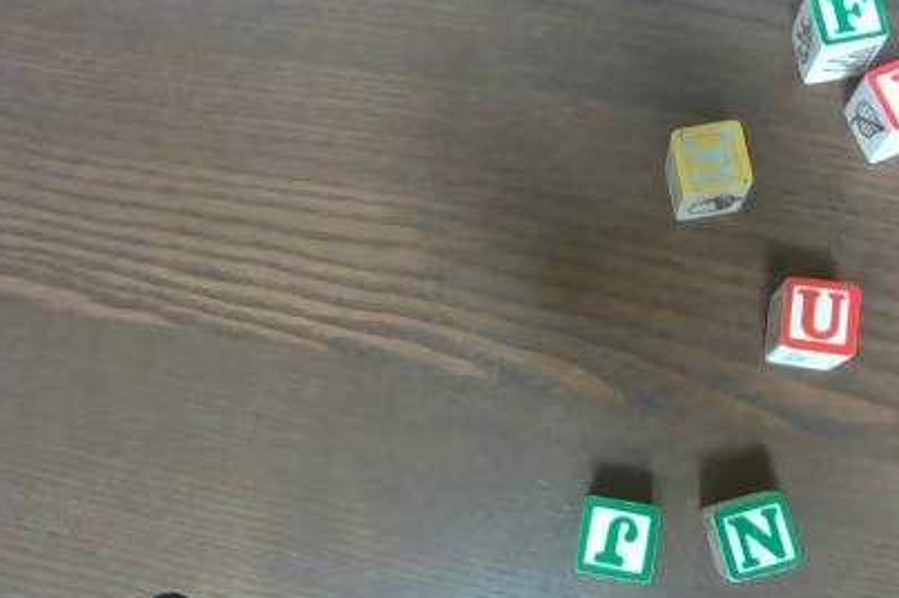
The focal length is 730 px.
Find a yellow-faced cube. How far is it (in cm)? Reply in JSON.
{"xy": [708, 159], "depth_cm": 31.1}
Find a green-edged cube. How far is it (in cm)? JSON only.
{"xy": [619, 538], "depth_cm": 28.7}
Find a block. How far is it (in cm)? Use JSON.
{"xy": [842, 21], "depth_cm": 31.8}
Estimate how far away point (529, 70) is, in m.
0.356
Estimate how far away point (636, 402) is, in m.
0.326
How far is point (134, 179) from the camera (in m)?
0.360
